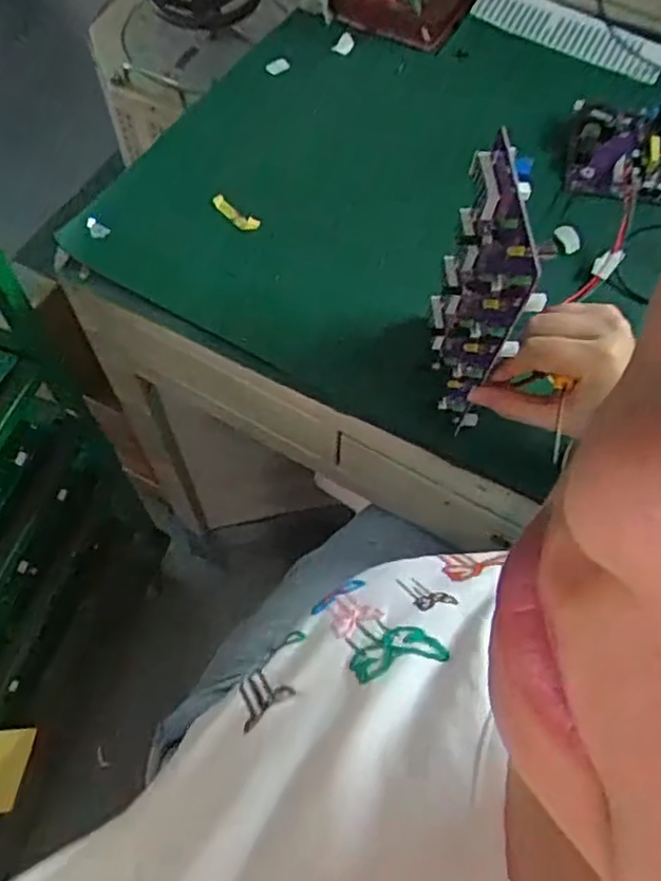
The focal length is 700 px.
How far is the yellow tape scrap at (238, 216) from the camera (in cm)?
62.4
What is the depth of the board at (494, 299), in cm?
46.4
